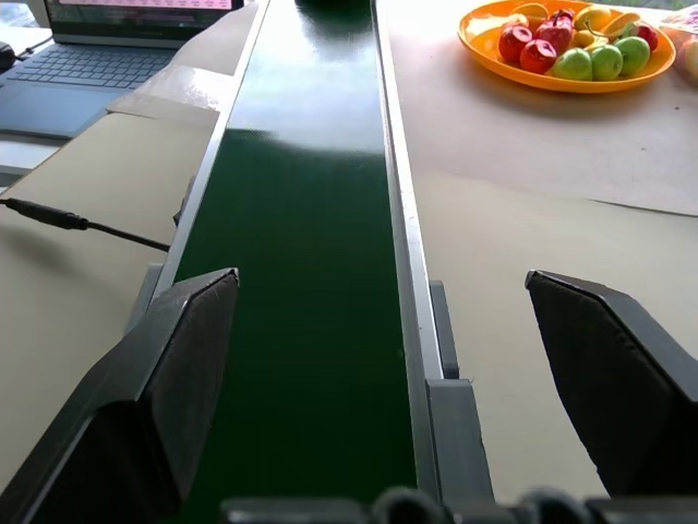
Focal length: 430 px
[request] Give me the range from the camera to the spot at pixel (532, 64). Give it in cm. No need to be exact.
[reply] about 38 cm
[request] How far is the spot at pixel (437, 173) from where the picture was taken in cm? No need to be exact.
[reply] about 31 cm
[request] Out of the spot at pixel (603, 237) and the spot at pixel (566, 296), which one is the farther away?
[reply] the spot at pixel (603, 237)
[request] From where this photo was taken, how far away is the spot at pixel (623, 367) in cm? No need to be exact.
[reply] about 7 cm
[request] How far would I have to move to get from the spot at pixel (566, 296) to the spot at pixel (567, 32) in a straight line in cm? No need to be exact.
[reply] about 41 cm
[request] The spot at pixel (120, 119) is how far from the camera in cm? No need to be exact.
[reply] about 36 cm
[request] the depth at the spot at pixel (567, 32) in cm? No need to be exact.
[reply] about 39 cm
